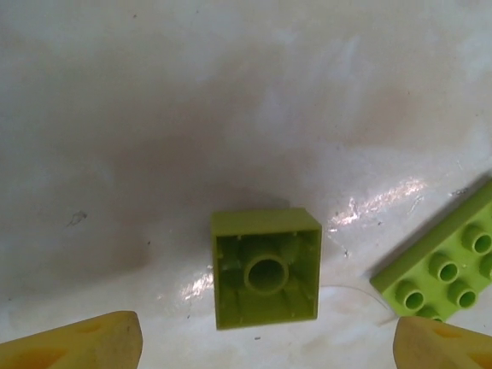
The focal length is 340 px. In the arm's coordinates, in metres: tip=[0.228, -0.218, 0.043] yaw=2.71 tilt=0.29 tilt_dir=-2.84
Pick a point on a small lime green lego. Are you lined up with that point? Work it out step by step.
Small lime green lego: at (267, 279)
Where the gripper would land: (262, 314)
Gap right in the image ≈ 0.003 m
Gap up in the image ≈ 0.009 m
Image right, in the arm's axes = (cos(yaw), sin(yaw)) = (cos(2.71), sin(2.71)) = (-0.908, 0.418)
Image up, in the arm's axes = (-sin(yaw), cos(yaw)) = (-0.418, -0.908)
Move = gap right × image right + gap up × image up = 0.003 × (-0.908, 0.418) + 0.009 × (-0.418, -0.908) = (-0.006, -0.007) m
Goal = tip + move = (0.228, -0.218) + (-0.006, -0.007) = (0.222, -0.225) m
Length of the move = √((-0.006)² + (-0.007)²) = 0.009 m
Lined up (within 0.02 m)? 0.009 < 0.02, so yes
